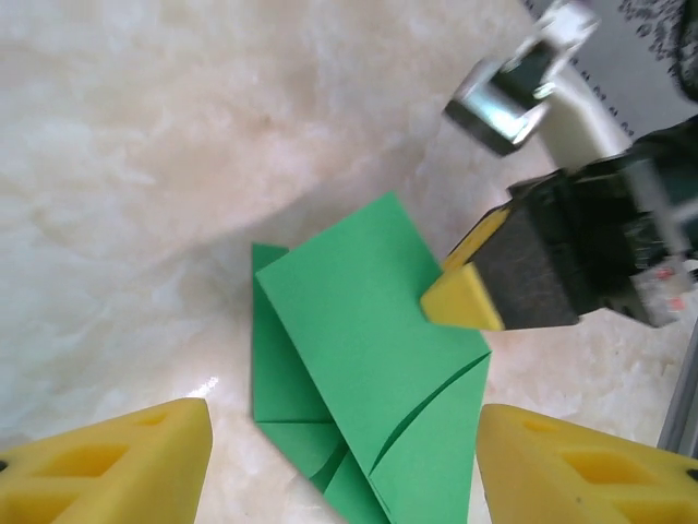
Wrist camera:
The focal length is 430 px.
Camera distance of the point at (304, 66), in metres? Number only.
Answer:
0.298
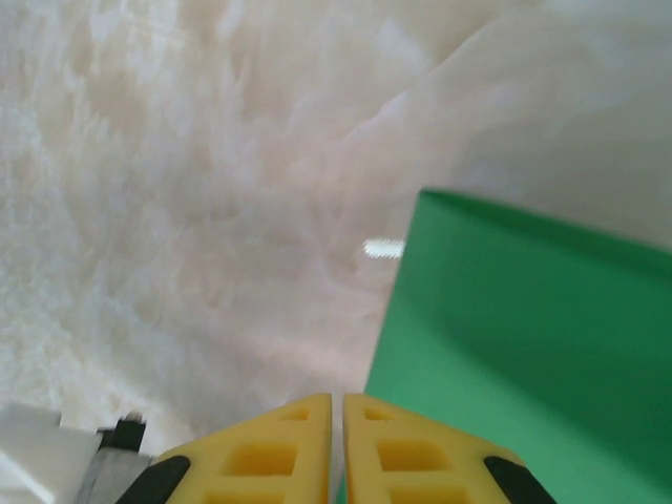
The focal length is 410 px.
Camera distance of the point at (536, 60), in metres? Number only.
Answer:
0.112
